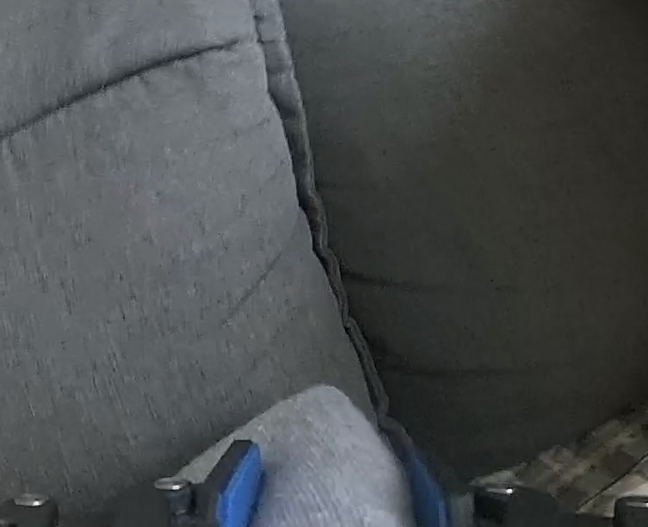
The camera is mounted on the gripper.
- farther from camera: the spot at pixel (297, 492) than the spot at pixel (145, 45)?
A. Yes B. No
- B
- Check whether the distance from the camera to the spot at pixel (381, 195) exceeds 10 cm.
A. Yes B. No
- A
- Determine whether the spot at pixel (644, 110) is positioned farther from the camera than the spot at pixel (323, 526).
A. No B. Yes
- B
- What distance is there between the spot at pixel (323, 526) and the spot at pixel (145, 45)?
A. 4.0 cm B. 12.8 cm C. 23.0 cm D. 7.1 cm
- C
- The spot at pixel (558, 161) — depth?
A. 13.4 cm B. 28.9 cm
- B
